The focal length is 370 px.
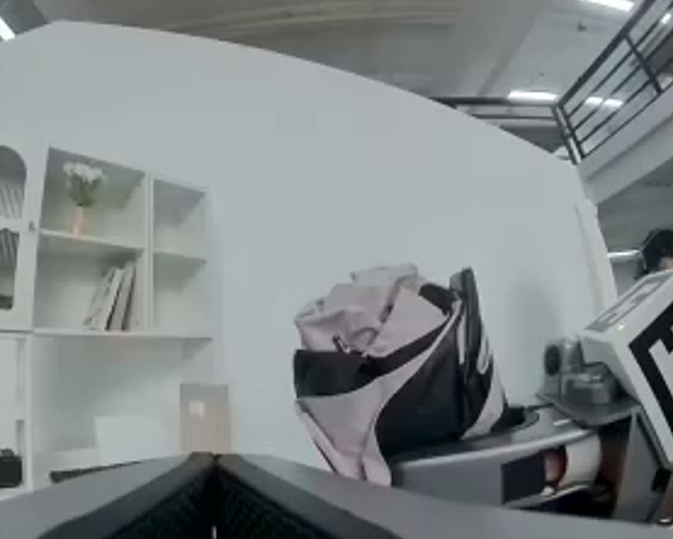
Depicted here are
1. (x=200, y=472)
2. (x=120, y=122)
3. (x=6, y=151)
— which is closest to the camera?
(x=200, y=472)

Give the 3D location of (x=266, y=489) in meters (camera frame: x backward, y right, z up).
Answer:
(-0.085, -0.015, -0.057)

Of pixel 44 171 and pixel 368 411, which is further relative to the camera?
pixel 44 171

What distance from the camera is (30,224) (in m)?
0.853

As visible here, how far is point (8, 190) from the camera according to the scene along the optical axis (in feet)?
2.823

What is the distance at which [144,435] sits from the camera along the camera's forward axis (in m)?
1.168

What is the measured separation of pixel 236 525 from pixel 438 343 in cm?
11.4

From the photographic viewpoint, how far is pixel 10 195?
86.2cm

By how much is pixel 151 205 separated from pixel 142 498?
4.513 ft

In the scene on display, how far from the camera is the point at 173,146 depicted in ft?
5.280

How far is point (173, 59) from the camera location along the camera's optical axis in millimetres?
1819

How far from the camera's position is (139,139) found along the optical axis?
62.88 inches

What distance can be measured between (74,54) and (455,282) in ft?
8.720

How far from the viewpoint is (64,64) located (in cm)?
170.1

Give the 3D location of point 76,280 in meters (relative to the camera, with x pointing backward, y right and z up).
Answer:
(-1.130, -0.954, -0.037)

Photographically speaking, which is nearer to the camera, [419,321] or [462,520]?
[462,520]

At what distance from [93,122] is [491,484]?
7.066 feet

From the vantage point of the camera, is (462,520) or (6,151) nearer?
(462,520)

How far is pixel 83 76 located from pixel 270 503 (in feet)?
8.137

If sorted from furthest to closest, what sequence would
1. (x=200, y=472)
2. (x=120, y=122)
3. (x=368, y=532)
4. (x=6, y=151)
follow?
(x=120, y=122) → (x=6, y=151) → (x=200, y=472) → (x=368, y=532)

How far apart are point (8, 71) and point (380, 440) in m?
2.954

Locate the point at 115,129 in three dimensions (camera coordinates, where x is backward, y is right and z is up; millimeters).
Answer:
(-1598, -1096, 760)

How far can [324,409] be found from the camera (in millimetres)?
164
